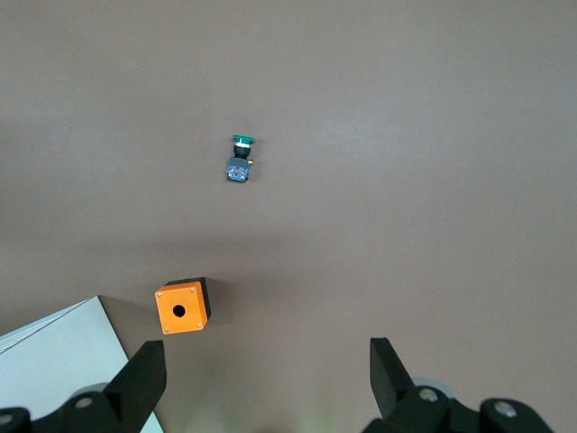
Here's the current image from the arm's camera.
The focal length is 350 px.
What's the distance between the orange box @ (183, 306) and the button @ (240, 158) in m?
Best guess: 0.275 meters.
What's the distance from my viewpoint to the button @ (240, 158) in m?
The camera is 0.618 meters from the button @ (240, 158).
closer one? the cabinet @ (63, 361) / the spot at (390, 418)
The nearer one is the spot at (390, 418).
what is distance between the spot at (405, 361) and the cabinet @ (63, 361)
I need it in m.
Straight line: 0.586 meters.
Can you estimate how far the spot at (352, 61) is from the spot at (359, 58) in m?
My estimate is 0.012 meters.
